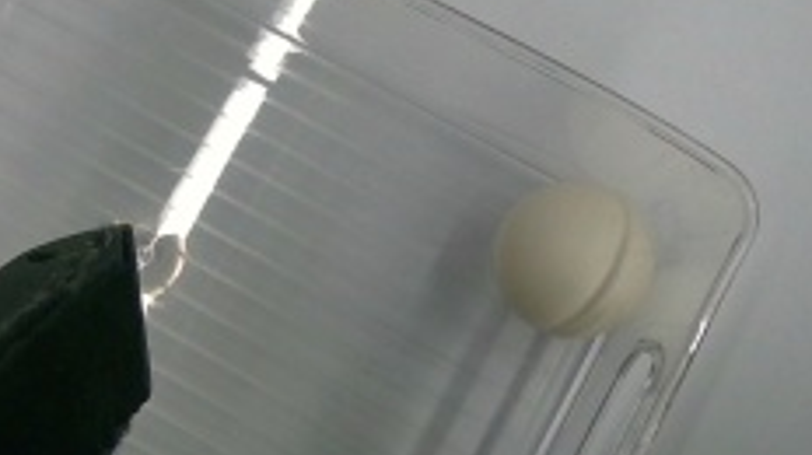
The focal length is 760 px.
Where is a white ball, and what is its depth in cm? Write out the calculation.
Location: (575, 250)
Edge pixels: (495, 259), (652, 259)
Size in pixels = 652 - 495 = 157 px
Physical size ~ 3.8 cm
Depth = focal length * physical size / size in pixels = 760 * 3.8 / 157 = 18.4 cm
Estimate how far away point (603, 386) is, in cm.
22.2
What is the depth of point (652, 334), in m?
0.224
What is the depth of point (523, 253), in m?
0.184
